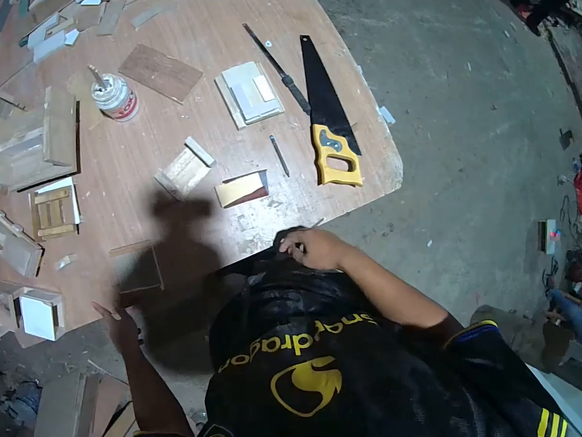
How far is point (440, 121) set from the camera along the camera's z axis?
162.1 centimetres

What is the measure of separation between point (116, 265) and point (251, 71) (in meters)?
0.549

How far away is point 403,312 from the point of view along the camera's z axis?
0.409m

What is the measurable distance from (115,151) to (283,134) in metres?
0.405

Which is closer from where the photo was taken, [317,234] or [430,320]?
[430,320]

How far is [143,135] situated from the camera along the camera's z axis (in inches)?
23.80

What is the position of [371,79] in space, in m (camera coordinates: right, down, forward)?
(0.487, -0.810, 1.527)

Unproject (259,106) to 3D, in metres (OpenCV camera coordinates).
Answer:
(-0.066, -0.245, 0.602)

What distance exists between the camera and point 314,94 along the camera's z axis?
0.664 meters

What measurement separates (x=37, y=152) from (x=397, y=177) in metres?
0.903

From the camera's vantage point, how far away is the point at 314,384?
26.4cm

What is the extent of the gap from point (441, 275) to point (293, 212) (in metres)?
1.459

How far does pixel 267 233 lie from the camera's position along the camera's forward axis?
661 mm

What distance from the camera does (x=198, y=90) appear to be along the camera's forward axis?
62.1 cm

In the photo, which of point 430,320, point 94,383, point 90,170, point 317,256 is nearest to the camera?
point 430,320

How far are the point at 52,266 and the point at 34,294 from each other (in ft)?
0.304

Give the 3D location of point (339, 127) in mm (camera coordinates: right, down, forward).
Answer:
(116, -212, 658)

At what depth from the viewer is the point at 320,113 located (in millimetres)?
658

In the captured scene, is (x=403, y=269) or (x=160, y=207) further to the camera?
(x=403, y=269)

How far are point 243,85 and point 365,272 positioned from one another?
1.501 feet

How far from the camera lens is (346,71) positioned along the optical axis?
684 millimetres

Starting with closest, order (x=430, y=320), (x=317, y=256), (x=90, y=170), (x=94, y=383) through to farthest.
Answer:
(x=430, y=320) → (x=317, y=256) → (x=90, y=170) → (x=94, y=383)
